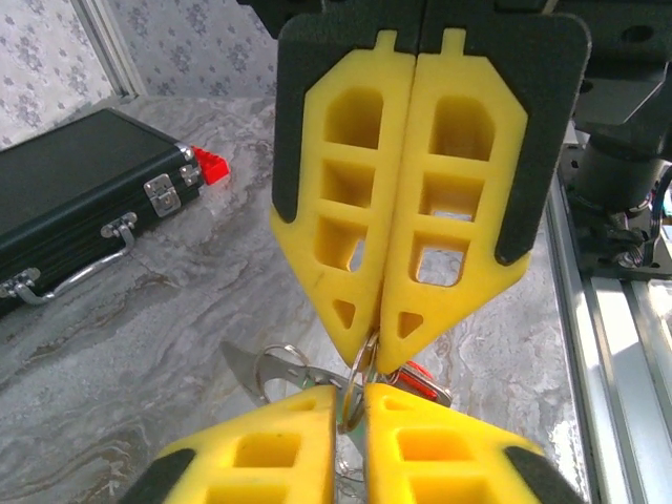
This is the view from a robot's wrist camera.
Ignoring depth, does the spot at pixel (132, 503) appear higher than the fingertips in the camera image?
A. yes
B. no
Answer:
B.
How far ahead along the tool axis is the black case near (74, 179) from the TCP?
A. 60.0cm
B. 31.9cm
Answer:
B.
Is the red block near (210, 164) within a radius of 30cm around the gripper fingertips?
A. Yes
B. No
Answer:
B.
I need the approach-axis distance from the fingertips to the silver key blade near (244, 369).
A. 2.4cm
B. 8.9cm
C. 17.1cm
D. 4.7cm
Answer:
C.
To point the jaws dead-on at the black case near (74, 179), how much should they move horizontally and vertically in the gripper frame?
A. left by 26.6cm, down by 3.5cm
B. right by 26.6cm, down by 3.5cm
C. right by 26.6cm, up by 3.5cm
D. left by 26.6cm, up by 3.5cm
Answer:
A.
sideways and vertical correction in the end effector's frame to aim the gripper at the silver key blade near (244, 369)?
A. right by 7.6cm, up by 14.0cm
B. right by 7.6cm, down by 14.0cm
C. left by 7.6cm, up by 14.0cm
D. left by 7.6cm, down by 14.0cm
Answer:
D.
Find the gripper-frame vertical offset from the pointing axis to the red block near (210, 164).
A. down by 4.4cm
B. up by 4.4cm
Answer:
A.
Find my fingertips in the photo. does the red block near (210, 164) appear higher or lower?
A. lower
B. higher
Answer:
B.
